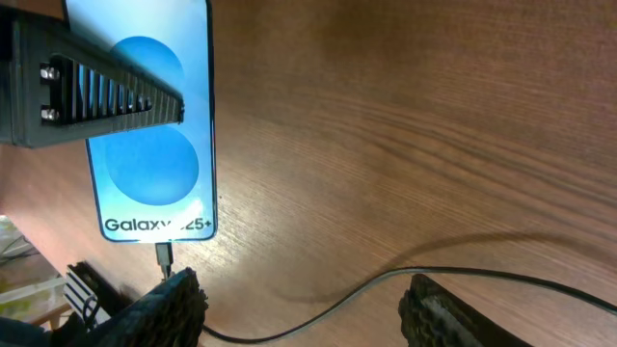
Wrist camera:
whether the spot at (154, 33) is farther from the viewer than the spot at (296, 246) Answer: no
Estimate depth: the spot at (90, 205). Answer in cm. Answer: approximately 47.9 centimeters
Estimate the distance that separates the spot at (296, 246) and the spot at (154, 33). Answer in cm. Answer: approximately 20.4 centimeters
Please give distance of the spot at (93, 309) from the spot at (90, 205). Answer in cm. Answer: approximately 15.3 centimeters
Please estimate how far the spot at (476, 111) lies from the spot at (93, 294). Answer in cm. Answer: approximately 52.9 centimeters
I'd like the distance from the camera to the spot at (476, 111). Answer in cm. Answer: approximately 21.3 centimeters
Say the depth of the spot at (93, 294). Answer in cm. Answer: approximately 44.5 centimeters
